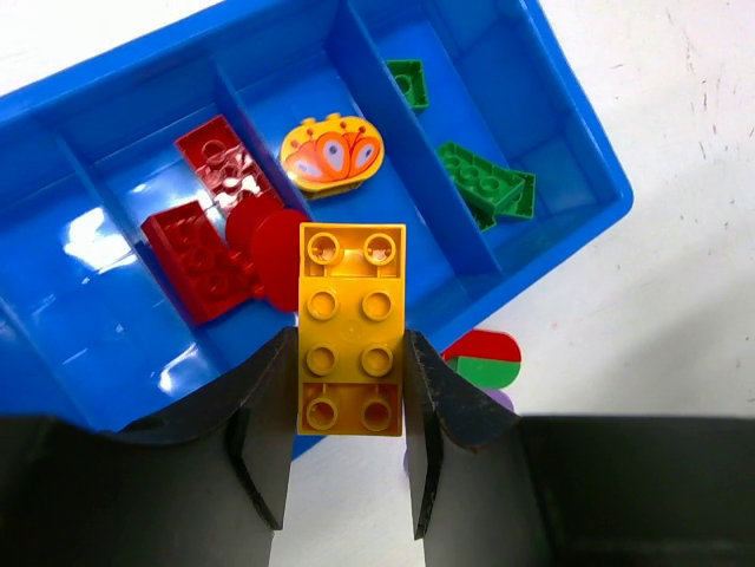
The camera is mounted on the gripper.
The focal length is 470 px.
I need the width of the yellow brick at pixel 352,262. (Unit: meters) 0.031
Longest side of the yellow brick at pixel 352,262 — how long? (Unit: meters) 0.064
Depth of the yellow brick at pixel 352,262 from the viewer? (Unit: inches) 5.7
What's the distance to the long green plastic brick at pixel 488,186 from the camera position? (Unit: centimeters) 30.4
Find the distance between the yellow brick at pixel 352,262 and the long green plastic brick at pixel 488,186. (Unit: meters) 0.190
